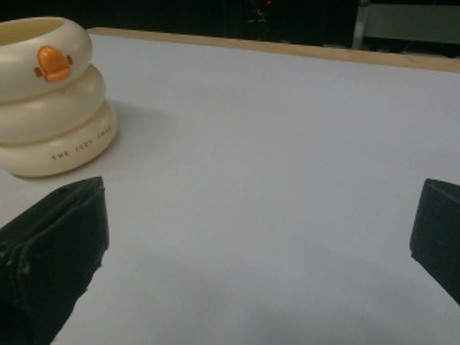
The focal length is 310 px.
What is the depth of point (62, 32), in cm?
21.1
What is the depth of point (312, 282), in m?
0.160
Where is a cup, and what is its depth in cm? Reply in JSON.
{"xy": [15, 66], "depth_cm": 19.1}
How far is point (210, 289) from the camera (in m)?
0.163
